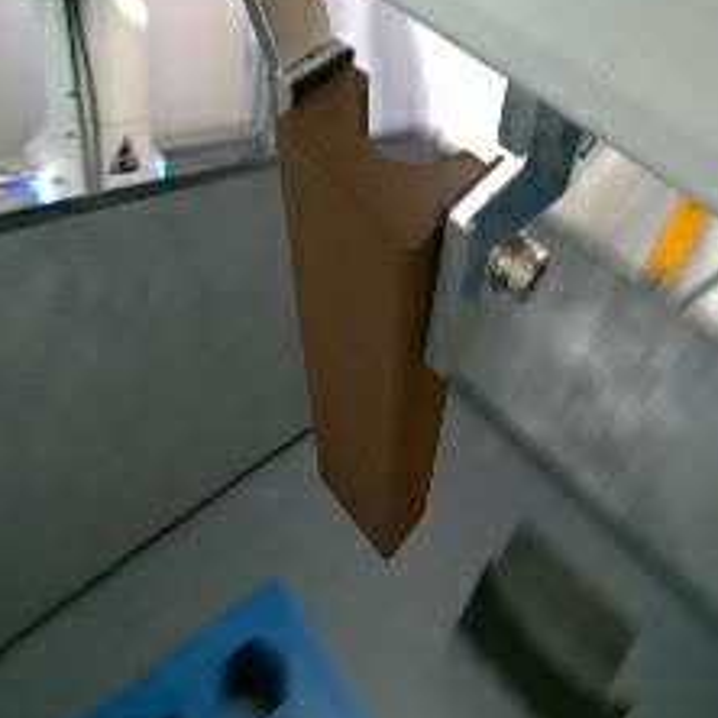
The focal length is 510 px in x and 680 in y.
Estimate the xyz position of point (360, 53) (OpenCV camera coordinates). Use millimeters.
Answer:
(3, -409, 909)

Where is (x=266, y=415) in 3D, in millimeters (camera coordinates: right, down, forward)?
(-92, 42, 502)

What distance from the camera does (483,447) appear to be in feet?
1.955

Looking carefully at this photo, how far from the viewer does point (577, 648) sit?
0.448m

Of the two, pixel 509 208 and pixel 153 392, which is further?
pixel 153 392

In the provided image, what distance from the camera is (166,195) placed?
44.8 centimetres

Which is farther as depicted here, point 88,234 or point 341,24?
point 341,24

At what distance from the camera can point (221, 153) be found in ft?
3.059

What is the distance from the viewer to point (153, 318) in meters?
0.430

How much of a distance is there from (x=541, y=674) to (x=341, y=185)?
0.379 meters

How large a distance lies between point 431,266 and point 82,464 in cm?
36.2

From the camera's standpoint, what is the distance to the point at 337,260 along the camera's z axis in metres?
0.128

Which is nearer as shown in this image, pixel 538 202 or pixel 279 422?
pixel 538 202

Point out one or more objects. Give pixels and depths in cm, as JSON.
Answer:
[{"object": "dark fixture", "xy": [557, 629], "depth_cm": 45.7}]

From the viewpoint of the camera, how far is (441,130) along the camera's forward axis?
2.692ft

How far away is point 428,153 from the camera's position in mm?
709

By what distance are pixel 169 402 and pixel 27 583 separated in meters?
0.144

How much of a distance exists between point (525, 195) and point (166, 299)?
1.281 ft
